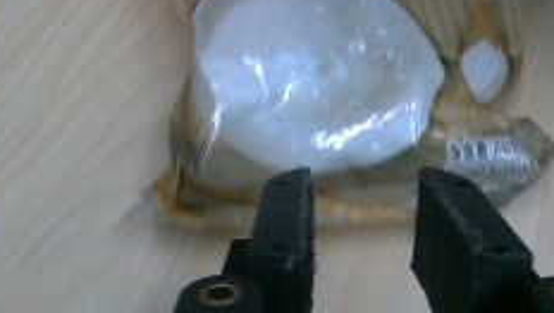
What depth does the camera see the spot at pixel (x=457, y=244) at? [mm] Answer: That's 78 mm.
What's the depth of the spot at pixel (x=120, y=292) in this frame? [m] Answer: Roughly 0.163 m from the viewpoint.
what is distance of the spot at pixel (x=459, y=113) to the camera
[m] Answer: Maybe 0.180 m.
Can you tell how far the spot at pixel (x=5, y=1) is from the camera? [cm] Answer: 22.5 cm, roughly.
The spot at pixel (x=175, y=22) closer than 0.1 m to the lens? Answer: No.
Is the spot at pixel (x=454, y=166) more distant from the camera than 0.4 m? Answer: No.
